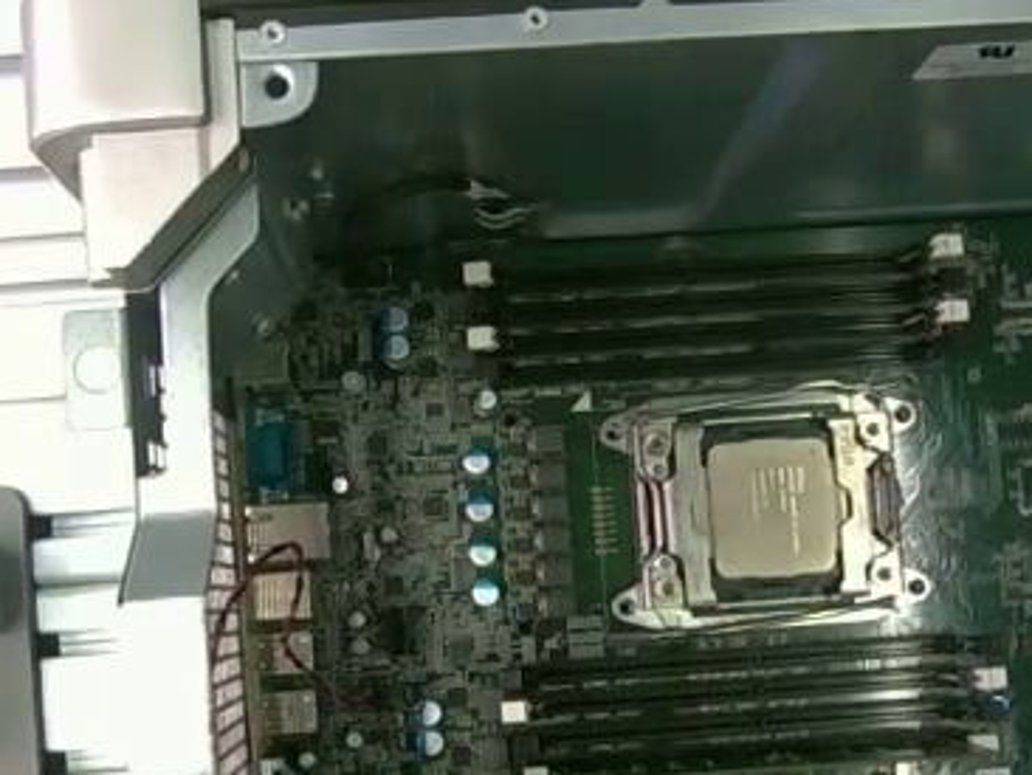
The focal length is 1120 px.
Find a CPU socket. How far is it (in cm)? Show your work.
Position in the image: (768, 500)
Opposite edges: (639, 519), (901, 499)
Apparent span = √((901 − 639)² + (519 − 499)²) = 263 px
Real span ≈ 8.4 cm
Depth = focal length × real span / apparent span = 1120 × 8.4 / 263 = 35.8 cm
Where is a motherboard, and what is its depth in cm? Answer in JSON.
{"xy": [717, 604], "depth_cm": 35.4}
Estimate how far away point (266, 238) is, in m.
0.236
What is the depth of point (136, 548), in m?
0.215
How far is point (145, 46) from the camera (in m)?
0.209
